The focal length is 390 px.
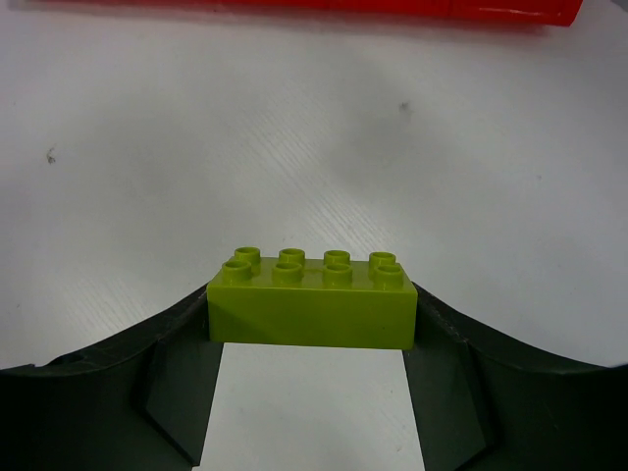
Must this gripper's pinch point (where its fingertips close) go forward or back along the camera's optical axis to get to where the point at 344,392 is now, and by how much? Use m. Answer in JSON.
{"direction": "forward", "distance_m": 0.162}

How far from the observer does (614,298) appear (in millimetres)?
324

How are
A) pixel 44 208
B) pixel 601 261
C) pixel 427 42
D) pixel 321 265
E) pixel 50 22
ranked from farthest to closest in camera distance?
pixel 50 22
pixel 427 42
pixel 44 208
pixel 601 261
pixel 321 265

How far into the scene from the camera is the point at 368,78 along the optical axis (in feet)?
1.289

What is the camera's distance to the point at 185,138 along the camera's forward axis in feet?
1.251

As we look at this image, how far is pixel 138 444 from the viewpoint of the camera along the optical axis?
75 millimetres

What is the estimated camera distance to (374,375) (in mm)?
314

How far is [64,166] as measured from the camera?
1.239 ft

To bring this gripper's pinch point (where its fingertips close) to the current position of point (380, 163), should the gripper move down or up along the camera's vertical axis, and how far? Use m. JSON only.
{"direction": "up", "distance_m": 0.088}

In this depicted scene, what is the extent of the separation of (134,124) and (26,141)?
11.1cm

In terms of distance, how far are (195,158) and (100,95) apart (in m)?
0.131

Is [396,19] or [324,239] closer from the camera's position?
[324,239]

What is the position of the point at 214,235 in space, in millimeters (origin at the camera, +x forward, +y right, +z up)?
(353, -88, -1)

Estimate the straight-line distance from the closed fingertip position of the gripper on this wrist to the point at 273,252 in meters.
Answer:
0.200

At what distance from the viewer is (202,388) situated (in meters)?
0.115

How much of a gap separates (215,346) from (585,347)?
0.322 meters

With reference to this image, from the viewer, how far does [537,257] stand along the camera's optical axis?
336 mm

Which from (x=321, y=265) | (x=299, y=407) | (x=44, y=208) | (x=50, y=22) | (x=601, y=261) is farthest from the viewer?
(x=50, y=22)

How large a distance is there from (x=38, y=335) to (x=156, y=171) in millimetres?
177

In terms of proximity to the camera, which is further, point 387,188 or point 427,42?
point 427,42

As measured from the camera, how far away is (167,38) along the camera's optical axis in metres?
0.416

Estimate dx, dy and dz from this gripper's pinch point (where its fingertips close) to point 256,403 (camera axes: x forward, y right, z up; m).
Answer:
(0.162, -0.044, -0.116)

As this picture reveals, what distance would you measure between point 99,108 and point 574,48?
494 millimetres

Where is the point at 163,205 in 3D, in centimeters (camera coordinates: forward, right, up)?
(36.2, -13.8, 2.7)

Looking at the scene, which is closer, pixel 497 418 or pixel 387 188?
pixel 497 418

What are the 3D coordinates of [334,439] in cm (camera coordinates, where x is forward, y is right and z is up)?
(30.2, 1.9, -16.1)

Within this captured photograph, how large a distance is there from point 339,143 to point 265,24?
16.6 centimetres
